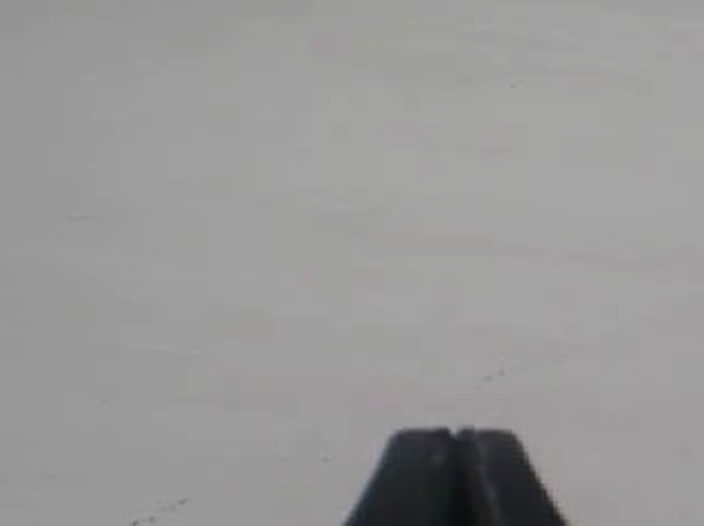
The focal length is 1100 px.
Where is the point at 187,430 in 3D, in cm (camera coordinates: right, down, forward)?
(-5.2, 5.3, 36.3)

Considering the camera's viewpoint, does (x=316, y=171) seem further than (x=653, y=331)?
Yes

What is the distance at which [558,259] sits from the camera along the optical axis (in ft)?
1.42

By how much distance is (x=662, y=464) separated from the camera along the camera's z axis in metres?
0.35

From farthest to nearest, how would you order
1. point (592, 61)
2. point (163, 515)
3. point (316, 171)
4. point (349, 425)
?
point (592, 61)
point (316, 171)
point (349, 425)
point (163, 515)

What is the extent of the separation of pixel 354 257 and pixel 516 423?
10.4cm

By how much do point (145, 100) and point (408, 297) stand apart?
189mm

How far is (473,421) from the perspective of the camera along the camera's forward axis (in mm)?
364

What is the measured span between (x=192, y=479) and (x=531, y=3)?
37.9 cm

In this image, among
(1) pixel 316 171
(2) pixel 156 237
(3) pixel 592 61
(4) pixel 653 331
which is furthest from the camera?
(3) pixel 592 61

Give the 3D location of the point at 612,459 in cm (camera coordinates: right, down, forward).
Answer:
(8.3, 6.3, 35.0)

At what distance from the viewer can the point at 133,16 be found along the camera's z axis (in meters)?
0.60

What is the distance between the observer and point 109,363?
0.39m

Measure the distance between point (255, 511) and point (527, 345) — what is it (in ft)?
0.38

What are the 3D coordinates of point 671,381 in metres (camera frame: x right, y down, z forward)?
(0.111, 0.041, 0.378)

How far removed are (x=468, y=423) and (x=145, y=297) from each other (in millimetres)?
131

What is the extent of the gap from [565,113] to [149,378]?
245 millimetres

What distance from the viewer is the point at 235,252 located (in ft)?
1.43

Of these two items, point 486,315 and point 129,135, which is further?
point 129,135

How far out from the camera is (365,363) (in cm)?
38.6

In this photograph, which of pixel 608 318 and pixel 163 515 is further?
pixel 608 318

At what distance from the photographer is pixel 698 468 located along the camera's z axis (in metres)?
0.35

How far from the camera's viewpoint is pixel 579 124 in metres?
0.51
